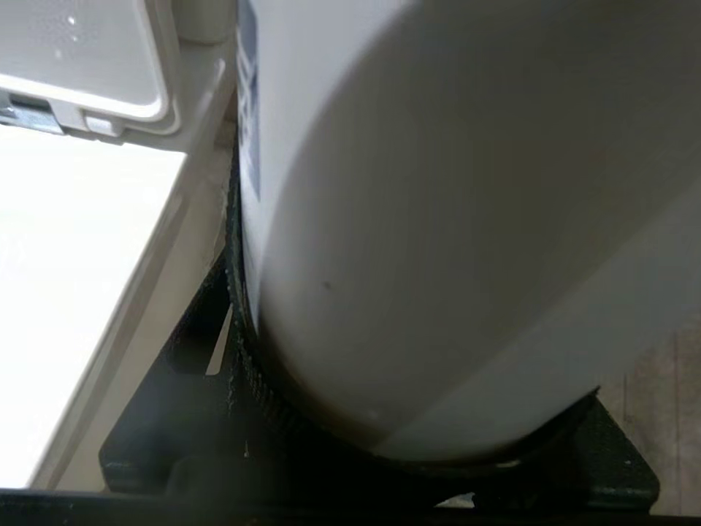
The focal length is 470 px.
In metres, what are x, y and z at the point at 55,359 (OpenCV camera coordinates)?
(-0.179, 0.059, 0.273)

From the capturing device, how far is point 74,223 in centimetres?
29.9

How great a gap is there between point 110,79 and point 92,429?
229mm

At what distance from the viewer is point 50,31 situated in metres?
0.248

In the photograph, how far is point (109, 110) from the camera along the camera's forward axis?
11.25 inches

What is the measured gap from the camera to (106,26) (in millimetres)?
241

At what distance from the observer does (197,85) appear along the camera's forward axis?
33.0cm

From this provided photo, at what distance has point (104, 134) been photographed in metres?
0.314

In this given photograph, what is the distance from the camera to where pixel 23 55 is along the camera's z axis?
0.264 m

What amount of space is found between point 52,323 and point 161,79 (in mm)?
163

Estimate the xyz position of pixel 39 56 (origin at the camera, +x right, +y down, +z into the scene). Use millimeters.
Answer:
(-181, -120, 262)

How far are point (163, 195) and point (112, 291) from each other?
74 mm

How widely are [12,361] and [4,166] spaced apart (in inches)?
5.18

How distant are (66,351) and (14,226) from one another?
9.1 centimetres

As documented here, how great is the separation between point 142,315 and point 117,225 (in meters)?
0.073

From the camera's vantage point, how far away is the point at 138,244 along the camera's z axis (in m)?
0.305

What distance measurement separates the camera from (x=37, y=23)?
244 millimetres

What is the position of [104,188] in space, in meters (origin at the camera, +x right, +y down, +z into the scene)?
(-0.166, -0.050, 0.308)
